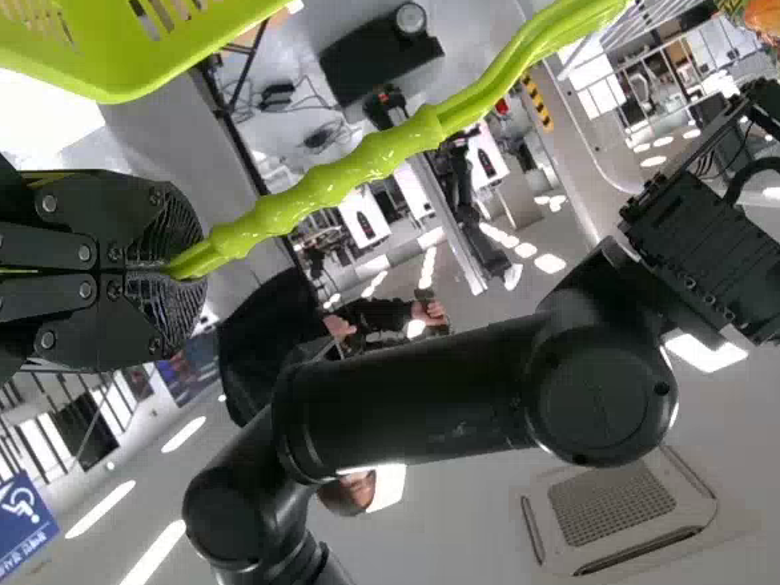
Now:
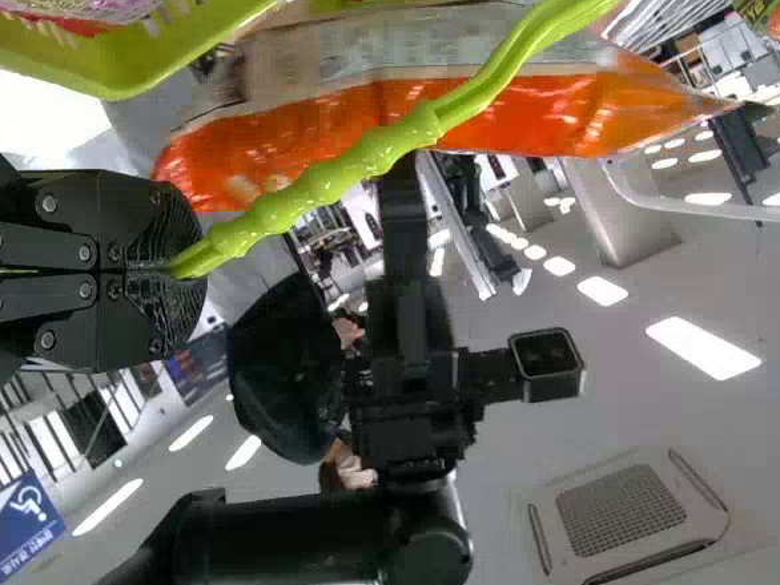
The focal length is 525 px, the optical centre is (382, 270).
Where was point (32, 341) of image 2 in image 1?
on the gripper
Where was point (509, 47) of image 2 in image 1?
moved
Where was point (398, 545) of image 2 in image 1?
moved
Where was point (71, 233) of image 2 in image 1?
on the gripper
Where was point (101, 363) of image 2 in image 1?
on the gripper
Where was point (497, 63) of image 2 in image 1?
moved
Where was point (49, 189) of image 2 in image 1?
on the gripper
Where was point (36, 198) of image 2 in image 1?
on the gripper
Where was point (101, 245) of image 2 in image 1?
on the gripper
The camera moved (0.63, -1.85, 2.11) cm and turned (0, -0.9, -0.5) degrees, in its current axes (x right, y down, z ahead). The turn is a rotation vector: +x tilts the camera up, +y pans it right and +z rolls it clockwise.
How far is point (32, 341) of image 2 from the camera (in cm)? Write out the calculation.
Match in image 1: it moves with the camera, so can't triangulate
Depth: about 13.6 cm
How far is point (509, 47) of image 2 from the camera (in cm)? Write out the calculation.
Match in image 1: it moved, so can't triangulate
Depth: about 16.5 cm
